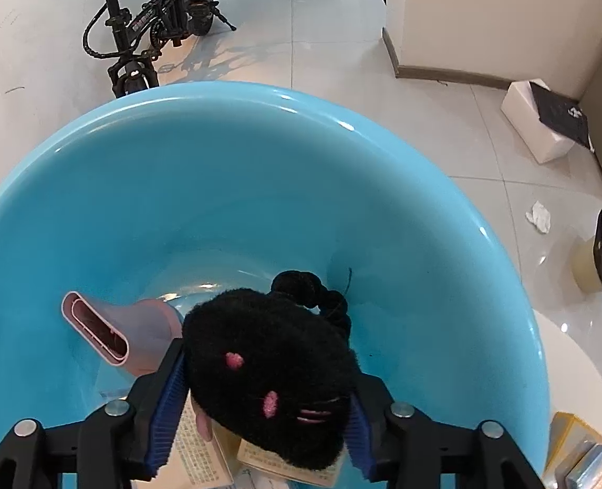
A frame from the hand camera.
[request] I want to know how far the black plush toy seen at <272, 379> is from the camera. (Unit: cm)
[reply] About 8.3 centimetres.
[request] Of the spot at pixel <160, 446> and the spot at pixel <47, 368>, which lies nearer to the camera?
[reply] The spot at pixel <160, 446>.
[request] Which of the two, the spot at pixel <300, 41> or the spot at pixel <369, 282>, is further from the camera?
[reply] The spot at pixel <300, 41>.
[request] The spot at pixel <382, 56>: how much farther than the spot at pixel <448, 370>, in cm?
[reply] About 115.6 centimetres.
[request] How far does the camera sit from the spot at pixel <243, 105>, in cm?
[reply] About 11.3 centimetres.
